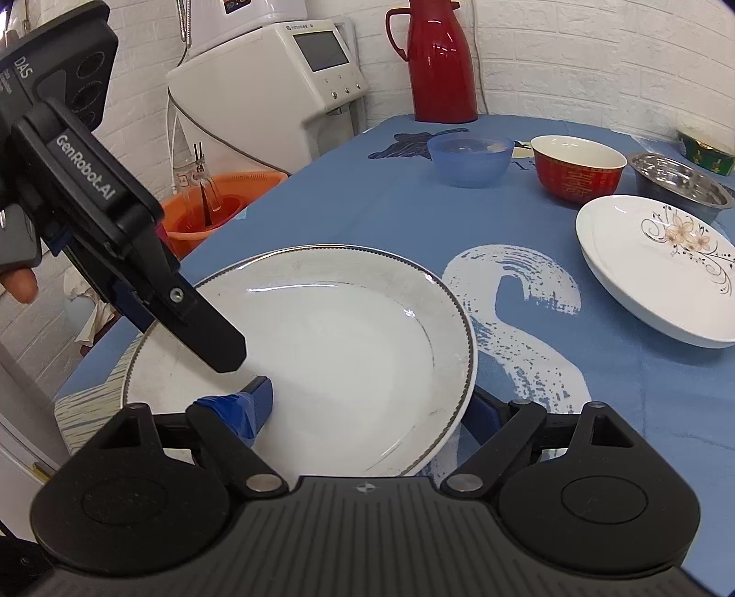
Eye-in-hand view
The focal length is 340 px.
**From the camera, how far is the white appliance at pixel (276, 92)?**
59.8 centimetres.

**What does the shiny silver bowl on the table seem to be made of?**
It seems to be made of metal, probably stainless steel.

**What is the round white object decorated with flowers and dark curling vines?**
It is a plate or shallow dish.

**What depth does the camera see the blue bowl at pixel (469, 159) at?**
32.5 centimetres.

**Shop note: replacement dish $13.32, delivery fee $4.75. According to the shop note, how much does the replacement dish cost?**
The replacement dish costs $13.32.

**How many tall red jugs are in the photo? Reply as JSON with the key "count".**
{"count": 1}

